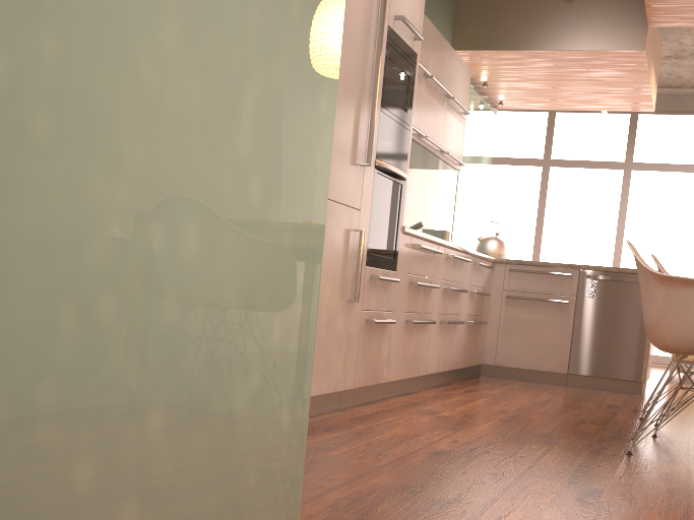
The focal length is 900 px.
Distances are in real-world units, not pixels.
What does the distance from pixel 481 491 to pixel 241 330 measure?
4.99ft

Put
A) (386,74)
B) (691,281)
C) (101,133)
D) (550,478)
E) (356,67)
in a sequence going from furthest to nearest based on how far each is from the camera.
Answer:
1. (386,74)
2. (356,67)
3. (691,281)
4. (550,478)
5. (101,133)

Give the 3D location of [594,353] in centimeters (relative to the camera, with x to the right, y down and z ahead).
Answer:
(181, 68, 648)

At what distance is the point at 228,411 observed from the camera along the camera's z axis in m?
1.19

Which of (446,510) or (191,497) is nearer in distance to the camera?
(191,497)

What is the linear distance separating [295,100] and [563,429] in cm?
312

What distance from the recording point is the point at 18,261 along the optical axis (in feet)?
2.65

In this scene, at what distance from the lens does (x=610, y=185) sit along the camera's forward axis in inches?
454

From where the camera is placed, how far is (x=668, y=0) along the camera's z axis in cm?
662

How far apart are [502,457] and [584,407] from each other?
2165mm

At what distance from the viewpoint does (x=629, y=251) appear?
448 inches

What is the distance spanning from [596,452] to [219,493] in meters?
2.59

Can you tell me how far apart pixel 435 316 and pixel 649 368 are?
233 centimetres

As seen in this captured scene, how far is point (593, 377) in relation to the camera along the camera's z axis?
6.49 meters

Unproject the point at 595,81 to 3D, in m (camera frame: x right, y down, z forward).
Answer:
(2.23, -1.58, 8.30)

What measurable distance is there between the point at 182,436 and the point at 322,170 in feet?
1.72

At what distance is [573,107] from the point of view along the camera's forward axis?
30.8 feet

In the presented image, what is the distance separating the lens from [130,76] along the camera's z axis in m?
0.95

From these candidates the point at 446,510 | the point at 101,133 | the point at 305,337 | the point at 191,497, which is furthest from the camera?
the point at 446,510

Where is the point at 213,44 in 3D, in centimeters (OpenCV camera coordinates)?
(-16, -25, 111)

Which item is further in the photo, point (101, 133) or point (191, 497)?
point (191, 497)

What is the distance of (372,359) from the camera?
4359 millimetres

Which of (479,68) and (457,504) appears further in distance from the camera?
(479,68)
